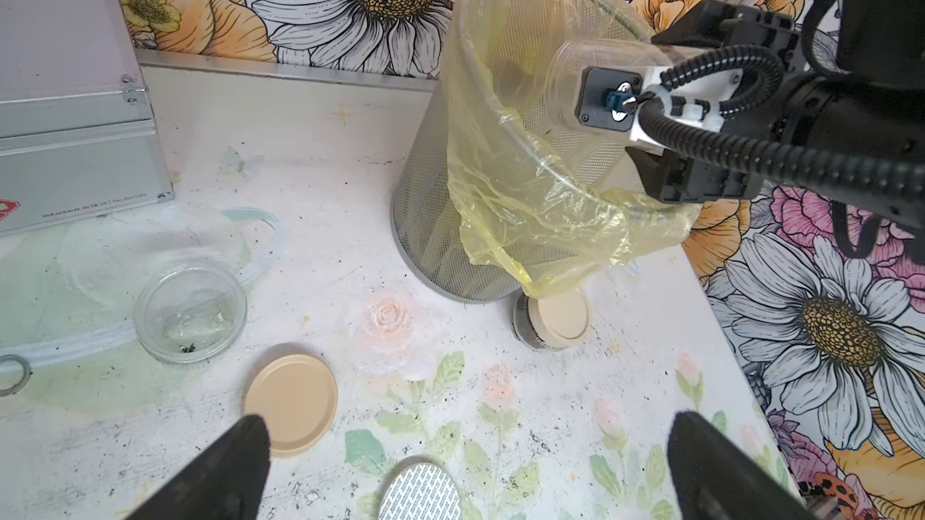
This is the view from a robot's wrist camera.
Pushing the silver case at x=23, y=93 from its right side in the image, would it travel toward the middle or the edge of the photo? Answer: The edge
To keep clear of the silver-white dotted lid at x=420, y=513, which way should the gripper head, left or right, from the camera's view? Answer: Right
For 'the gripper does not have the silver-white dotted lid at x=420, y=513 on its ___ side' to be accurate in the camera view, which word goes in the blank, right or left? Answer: Right
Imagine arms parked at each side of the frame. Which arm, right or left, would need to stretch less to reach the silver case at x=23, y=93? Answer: Left
